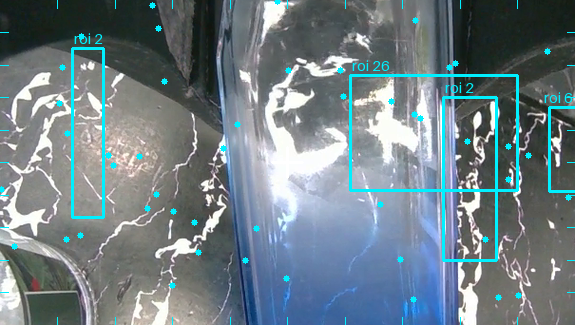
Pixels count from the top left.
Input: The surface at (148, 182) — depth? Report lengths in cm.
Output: 24.8
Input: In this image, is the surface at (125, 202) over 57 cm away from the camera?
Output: No
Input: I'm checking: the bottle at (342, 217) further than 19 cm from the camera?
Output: No
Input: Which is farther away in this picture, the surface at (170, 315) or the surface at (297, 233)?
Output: surface at (170, 315)
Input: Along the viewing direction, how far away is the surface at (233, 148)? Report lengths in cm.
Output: 10.6
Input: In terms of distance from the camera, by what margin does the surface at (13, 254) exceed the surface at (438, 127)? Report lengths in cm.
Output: 2.7
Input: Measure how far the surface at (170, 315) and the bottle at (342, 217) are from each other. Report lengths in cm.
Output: 16.2
